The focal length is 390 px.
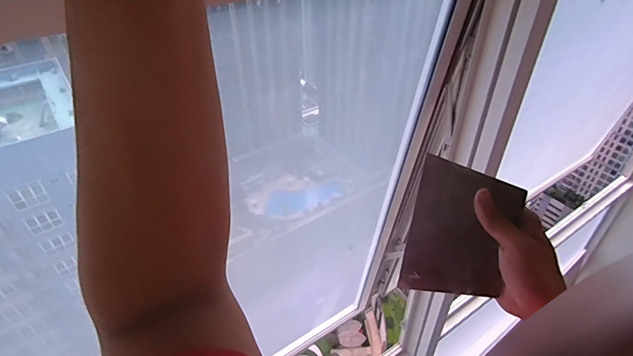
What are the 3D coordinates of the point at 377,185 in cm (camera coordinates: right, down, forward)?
(21.0, 2.6, 135.9)

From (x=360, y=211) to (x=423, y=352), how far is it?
0.49 m

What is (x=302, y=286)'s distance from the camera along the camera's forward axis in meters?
1.43

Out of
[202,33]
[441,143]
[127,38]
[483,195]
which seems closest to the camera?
[127,38]

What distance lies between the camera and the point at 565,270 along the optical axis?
2.18m

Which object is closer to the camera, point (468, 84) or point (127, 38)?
point (127, 38)

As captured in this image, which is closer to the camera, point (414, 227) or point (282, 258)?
point (414, 227)

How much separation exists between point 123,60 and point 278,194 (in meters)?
1.20

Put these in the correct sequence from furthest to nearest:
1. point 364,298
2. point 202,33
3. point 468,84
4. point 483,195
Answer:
point 364,298
point 468,84
point 483,195
point 202,33

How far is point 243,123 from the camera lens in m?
1.24

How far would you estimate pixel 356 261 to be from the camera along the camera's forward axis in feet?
4.78

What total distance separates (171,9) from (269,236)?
126.4 cm

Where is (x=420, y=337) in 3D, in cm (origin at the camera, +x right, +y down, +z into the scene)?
(31.3, 48.1, 119.0)

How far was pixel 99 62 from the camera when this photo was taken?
16.4cm

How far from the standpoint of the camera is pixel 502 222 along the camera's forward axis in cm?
36.5

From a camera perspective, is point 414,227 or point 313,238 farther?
point 313,238

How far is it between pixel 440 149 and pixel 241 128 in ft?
2.25

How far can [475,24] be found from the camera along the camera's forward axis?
2.066ft

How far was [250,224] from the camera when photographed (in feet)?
4.44

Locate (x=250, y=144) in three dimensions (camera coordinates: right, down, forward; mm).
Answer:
(-210, -106, 1254)

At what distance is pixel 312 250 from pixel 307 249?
0.02 meters

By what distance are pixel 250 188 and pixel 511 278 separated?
1043 millimetres

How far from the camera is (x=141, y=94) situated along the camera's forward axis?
16.9 cm
